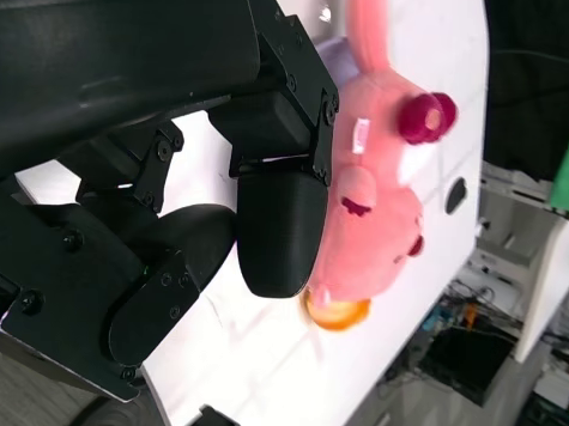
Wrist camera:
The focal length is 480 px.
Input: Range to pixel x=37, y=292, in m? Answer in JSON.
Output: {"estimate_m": 0.082}
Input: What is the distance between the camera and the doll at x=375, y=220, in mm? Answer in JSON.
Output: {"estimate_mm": 343}
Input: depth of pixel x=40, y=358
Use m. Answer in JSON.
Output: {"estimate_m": 0.084}
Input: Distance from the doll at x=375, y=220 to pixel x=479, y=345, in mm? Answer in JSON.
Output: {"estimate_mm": 2491}
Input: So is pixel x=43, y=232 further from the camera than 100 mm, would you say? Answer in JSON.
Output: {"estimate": false}
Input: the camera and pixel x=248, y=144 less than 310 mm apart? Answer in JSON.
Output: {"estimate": true}
